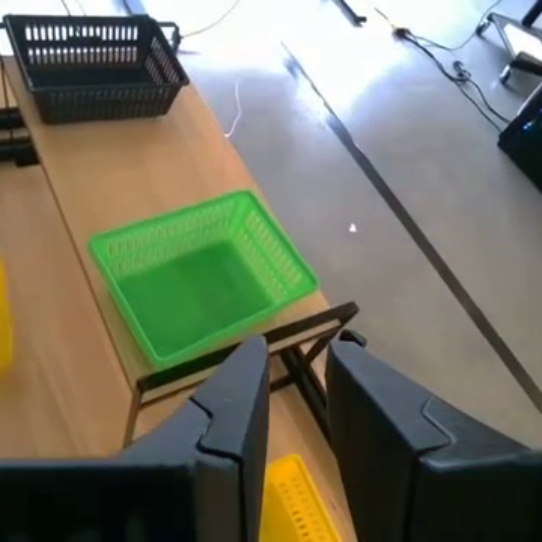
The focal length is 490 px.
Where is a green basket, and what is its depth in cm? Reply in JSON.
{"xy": [204, 268], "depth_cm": 44.7}
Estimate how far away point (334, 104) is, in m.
2.459
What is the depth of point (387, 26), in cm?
311.5
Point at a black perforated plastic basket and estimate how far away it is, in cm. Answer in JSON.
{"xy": [103, 73], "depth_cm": 56.2}
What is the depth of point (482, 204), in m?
2.363
